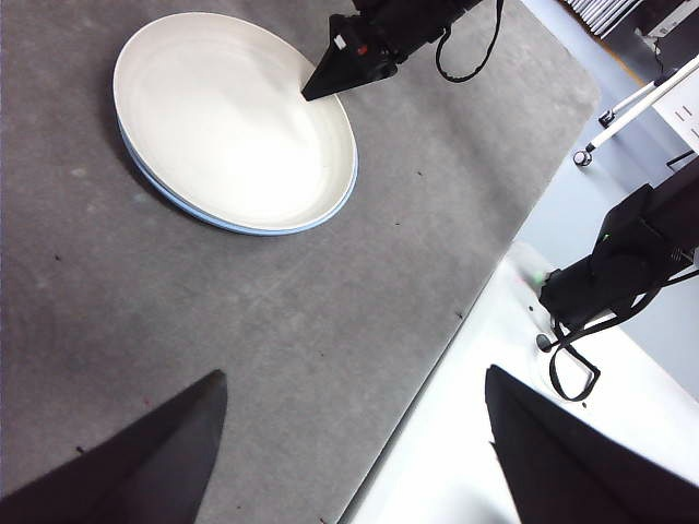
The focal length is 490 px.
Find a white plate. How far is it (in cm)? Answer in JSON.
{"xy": [230, 115], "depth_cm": 43.7}
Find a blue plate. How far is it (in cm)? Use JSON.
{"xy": [147, 168], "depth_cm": 35.5}
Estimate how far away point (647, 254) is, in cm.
40.9
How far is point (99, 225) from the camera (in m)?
0.343
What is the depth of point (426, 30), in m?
0.425
